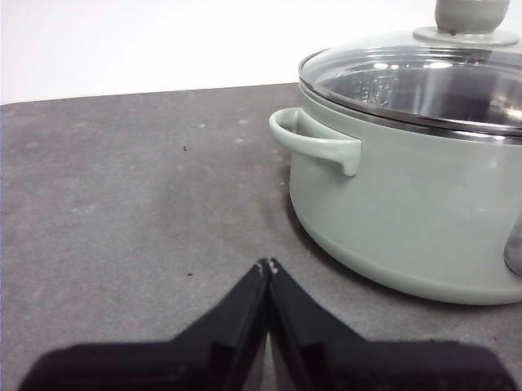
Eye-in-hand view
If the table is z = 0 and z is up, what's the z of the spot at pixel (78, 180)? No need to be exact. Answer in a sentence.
Relative to the table, the height of the spot at pixel (78, 180) is 0 millimeters.
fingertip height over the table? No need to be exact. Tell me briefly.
The fingertips are 117 millimeters off the table.
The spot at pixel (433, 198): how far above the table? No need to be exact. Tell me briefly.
The spot at pixel (433, 198) is 96 millimeters above the table.
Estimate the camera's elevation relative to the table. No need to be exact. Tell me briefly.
The lens's height over the table is 211 millimeters.
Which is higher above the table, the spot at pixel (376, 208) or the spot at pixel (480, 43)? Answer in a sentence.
Of the spot at pixel (376, 208) and the spot at pixel (480, 43), the spot at pixel (480, 43) is higher.
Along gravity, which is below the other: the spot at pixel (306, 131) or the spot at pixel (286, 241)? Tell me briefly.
The one that's lower is the spot at pixel (286, 241).
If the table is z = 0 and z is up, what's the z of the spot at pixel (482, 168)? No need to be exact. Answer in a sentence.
Measured up from the table, the spot at pixel (482, 168) is at 118 millimeters.
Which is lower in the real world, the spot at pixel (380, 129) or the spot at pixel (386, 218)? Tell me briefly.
The one that's lower is the spot at pixel (386, 218).
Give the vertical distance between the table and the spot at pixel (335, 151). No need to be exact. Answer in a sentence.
Relative to the table, the height of the spot at pixel (335, 151) is 114 millimeters.
